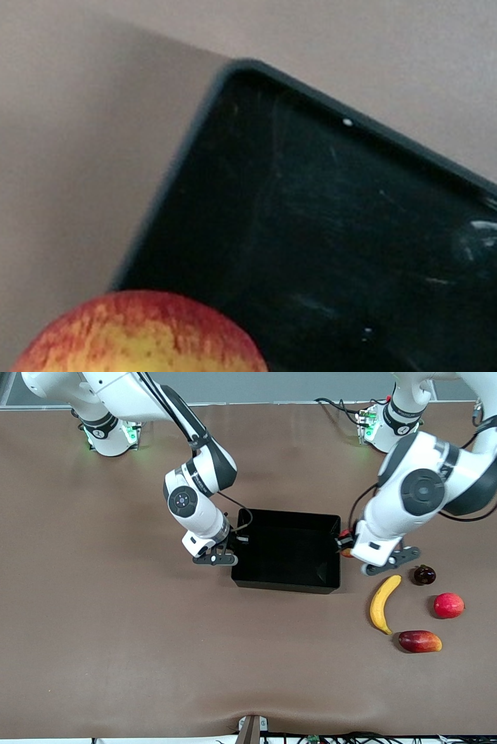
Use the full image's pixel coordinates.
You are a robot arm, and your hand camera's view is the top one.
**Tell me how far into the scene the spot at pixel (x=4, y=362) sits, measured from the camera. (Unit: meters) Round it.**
Maybe 0.42 m.

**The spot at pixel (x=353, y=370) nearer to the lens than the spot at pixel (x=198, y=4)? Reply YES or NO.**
NO

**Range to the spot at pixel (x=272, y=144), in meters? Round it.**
0.38 m from the camera.

